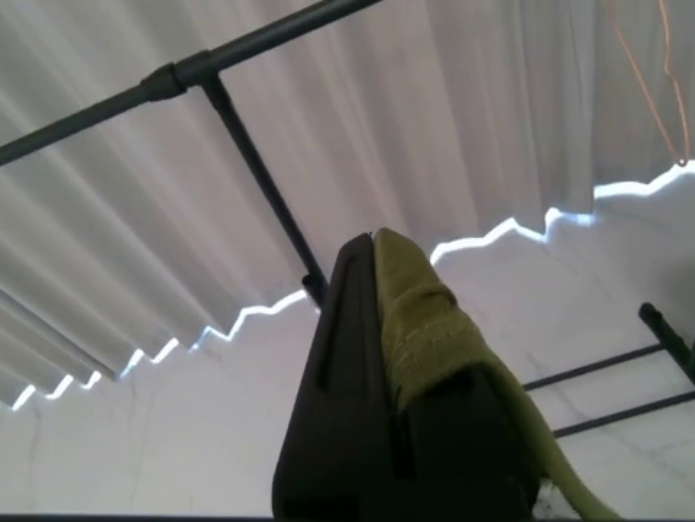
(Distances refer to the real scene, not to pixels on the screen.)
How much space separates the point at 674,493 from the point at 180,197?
58.74 inches

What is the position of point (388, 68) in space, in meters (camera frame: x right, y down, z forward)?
(0.113, -0.519, 1.268)

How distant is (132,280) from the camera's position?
1616 mm

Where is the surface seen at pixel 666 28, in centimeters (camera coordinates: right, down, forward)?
(84.9, -61.8, 125.5)

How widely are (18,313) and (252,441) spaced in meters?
0.96

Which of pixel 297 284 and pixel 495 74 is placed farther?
pixel 297 284

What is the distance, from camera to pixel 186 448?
1.56 meters

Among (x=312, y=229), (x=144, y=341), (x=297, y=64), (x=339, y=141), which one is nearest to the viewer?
(x=297, y=64)

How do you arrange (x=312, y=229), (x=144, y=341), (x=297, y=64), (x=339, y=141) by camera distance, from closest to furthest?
(x=297, y=64) → (x=339, y=141) → (x=312, y=229) → (x=144, y=341)

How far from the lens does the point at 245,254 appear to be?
165.2cm

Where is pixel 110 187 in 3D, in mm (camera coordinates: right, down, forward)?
(-710, -220, 1384)

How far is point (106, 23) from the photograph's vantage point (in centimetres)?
109.2

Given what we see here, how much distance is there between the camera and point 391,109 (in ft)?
4.44

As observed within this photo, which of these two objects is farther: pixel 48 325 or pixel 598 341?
pixel 48 325

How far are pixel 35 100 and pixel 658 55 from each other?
168.4cm

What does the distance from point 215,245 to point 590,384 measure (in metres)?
1.22

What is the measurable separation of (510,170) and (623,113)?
0.36 m

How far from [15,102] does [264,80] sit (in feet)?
2.11

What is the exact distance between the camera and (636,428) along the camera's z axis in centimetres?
114.5

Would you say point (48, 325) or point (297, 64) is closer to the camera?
point (297, 64)

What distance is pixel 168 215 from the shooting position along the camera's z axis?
150.2 centimetres

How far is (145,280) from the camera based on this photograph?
163.1cm

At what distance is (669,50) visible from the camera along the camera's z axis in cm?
129.5
